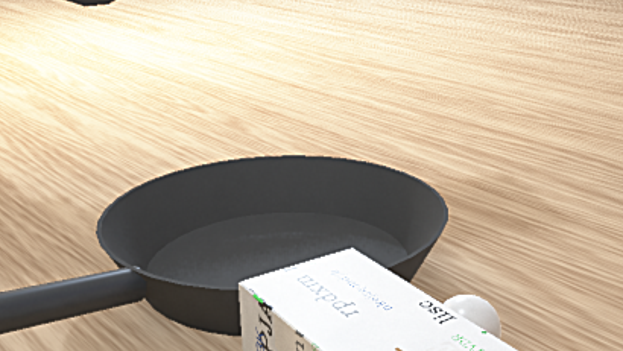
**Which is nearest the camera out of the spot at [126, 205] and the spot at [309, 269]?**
The spot at [309, 269]

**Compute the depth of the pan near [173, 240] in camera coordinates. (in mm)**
625 mm

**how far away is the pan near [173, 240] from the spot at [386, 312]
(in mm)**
296 mm

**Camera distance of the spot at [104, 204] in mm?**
711 mm

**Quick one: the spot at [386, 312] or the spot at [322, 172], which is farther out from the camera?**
The spot at [322, 172]

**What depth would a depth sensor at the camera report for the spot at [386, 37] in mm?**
1454 mm

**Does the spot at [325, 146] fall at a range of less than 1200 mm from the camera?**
Yes

